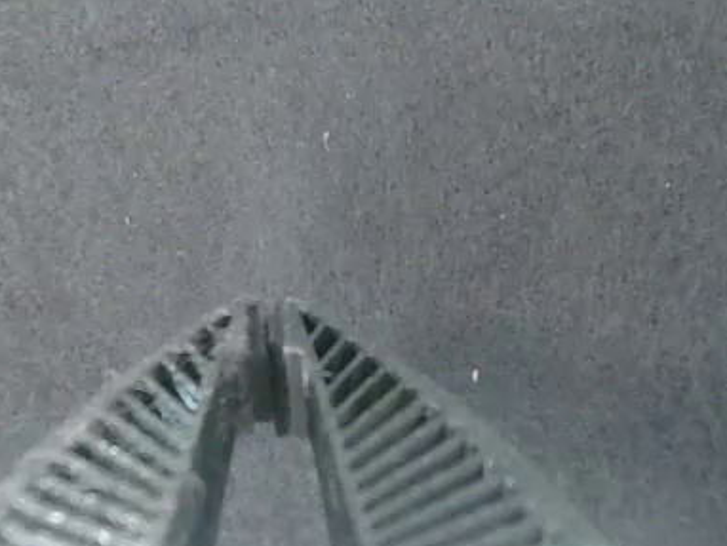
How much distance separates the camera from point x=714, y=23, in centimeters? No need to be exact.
14
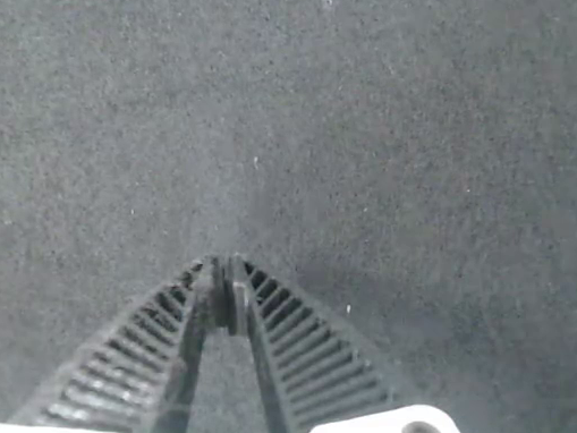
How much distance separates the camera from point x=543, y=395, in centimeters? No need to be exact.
14
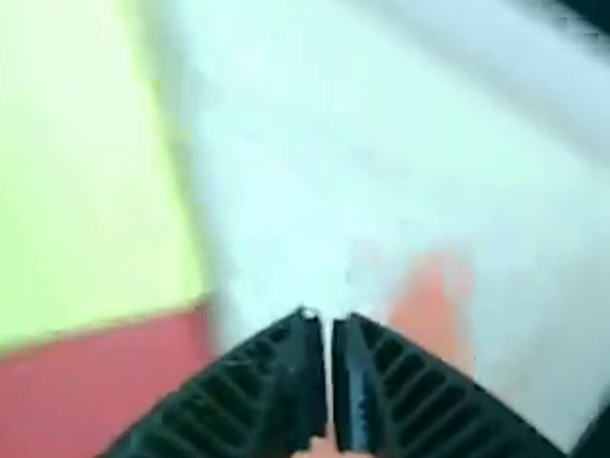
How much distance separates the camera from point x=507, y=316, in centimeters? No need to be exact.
14
